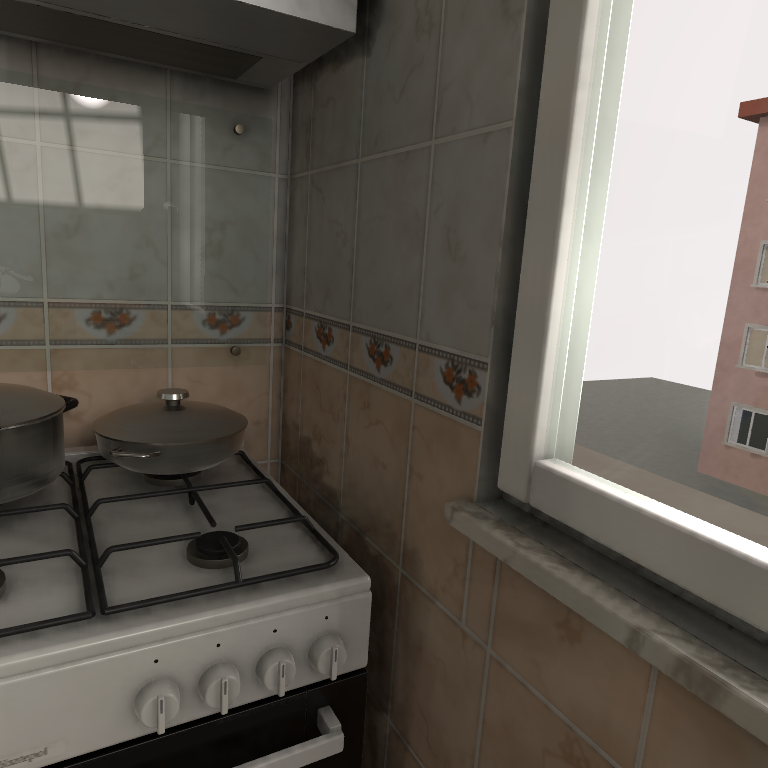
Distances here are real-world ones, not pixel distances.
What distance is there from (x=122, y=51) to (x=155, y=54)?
0.051m

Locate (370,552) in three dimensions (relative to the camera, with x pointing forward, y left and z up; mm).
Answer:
(939, 21, -264)

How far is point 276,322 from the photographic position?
3.998 ft

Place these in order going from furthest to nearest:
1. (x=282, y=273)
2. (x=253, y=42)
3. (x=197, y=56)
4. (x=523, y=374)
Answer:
(x=282, y=273) → (x=197, y=56) → (x=253, y=42) → (x=523, y=374)

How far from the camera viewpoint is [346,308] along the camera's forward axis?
976 millimetres

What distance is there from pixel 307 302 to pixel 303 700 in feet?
2.189

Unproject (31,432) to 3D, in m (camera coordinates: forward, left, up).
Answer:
(0.799, 0.469, -0.065)

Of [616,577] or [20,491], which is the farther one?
[20,491]

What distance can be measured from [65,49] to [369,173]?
0.536 m

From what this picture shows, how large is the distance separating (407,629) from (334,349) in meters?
0.457

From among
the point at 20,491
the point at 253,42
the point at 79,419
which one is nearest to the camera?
the point at 20,491

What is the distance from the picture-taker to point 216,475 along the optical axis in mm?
1030

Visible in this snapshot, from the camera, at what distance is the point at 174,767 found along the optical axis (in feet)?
2.130

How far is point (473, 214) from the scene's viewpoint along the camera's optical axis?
0.683 meters

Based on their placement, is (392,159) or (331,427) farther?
(331,427)

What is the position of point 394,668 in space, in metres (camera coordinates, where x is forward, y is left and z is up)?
(0.888, -0.016, -0.421)

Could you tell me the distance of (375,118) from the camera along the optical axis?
86.8cm

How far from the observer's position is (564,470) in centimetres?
59.4

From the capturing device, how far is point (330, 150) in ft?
3.294

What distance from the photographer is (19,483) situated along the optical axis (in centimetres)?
79.3

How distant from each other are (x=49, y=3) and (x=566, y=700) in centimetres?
103.1

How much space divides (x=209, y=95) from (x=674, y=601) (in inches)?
41.57

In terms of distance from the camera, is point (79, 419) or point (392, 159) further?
point (79, 419)
